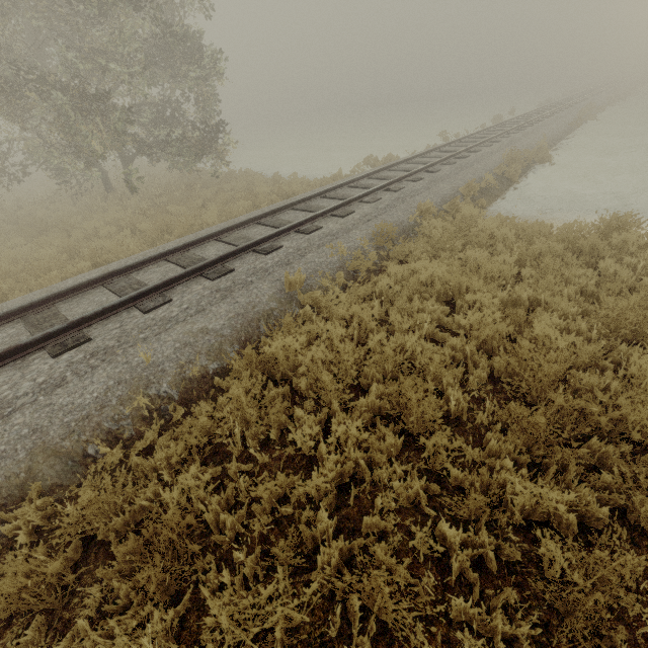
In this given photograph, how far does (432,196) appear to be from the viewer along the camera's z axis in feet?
33.9

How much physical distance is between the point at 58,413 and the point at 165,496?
6.97ft

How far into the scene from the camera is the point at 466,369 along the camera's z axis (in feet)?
15.7

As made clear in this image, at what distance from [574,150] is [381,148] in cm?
1316

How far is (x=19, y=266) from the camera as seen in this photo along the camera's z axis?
29.0ft

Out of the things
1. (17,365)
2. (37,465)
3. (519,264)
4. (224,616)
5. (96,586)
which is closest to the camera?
(224,616)

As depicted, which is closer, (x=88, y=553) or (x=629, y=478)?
(x=629, y=478)

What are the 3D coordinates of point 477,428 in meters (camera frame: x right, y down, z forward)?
(1.87, 1.28, 3.95)

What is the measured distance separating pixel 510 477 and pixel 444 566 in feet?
3.26

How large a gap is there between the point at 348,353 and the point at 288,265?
3215 millimetres

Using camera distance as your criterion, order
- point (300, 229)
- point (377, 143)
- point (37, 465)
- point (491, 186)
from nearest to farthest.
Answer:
1. point (37, 465)
2. point (300, 229)
3. point (491, 186)
4. point (377, 143)

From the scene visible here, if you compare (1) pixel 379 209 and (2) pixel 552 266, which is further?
(1) pixel 379 209

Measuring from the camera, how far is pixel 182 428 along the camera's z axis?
13.4ft

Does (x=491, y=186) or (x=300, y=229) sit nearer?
(x=300, y=229)

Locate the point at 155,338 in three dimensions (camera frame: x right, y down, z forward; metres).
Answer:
(-2.74, 0.24, 5.26)

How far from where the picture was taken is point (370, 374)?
4621mm

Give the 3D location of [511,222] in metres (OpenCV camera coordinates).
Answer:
(4.62, -2.51, 7.98)

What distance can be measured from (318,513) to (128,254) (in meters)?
9.24

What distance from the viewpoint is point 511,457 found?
3424mm

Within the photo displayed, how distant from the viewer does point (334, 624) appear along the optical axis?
8.61ft

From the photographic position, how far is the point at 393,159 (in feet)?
54.2

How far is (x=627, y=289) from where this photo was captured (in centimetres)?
549
